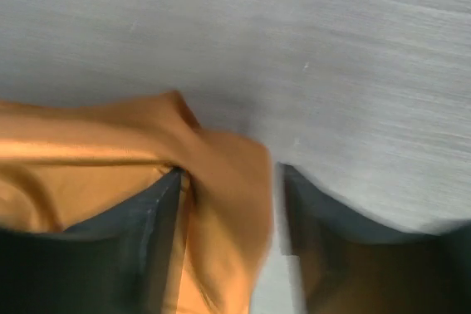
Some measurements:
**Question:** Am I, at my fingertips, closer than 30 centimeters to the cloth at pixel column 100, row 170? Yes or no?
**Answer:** yes

